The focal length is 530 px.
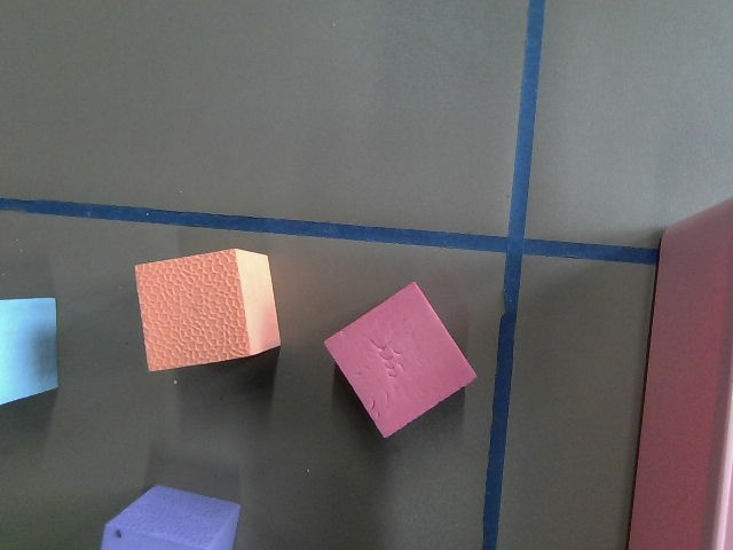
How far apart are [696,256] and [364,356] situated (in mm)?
181

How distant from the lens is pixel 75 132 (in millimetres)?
365

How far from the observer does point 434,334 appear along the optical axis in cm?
28.2

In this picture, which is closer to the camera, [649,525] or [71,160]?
[649,525]

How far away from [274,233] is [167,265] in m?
0.078

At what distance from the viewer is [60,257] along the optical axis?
36.4 cm

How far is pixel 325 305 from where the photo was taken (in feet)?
1.133

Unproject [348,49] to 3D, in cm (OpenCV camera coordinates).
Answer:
(-1.3, -14.7, 34.8)

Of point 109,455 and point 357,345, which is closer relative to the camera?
point 357,345

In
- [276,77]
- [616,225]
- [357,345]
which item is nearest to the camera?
[357,345]

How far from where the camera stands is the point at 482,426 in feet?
1.097

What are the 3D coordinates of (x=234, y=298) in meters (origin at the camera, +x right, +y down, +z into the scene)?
(-0.073, 0.014, 0.290)

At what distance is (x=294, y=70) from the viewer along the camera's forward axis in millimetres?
351

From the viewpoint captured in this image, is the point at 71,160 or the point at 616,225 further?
the point at 71,160

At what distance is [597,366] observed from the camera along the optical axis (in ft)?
1.079

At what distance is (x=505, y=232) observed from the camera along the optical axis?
336 mm

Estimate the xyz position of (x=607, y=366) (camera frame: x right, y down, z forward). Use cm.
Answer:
(14.9, 5.8, 32.8)

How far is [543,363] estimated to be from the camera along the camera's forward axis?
0.332m

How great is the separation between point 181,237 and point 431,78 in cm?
19.5

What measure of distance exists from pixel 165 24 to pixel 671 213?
35.3 cm

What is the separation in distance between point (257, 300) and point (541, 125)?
208mm

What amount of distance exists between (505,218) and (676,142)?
0.114m

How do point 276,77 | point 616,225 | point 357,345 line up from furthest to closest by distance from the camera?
point 276,77
point 616,225
point 357,345
